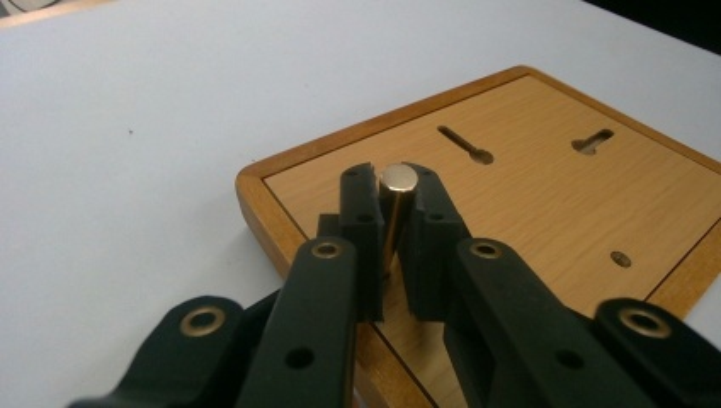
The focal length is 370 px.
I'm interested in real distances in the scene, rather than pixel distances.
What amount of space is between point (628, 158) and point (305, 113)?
0.504ft

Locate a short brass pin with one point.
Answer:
[397,179]

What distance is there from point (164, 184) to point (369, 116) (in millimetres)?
106

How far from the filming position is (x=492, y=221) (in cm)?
12.1

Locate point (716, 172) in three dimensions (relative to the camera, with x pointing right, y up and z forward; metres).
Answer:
(0.155, 0.014, 0.159)

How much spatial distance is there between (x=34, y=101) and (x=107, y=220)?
0.09 m

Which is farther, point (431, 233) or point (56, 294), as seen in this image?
point (56, 294)

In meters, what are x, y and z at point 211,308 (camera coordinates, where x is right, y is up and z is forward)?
(-0.026, -0.018, 0.063)

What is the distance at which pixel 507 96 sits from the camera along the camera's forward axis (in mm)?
183

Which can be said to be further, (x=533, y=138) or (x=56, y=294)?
(x=533, y=138)

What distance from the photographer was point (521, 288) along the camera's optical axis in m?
0.06

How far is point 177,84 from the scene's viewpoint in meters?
0.20

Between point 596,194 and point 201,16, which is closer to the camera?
point 596,194

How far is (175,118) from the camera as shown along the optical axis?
18.6 centimetres

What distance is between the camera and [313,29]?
0.25 meters

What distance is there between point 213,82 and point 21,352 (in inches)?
5.82

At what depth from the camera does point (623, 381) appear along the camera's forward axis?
4.7 centimetres

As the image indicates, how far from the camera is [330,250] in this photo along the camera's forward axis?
76mm
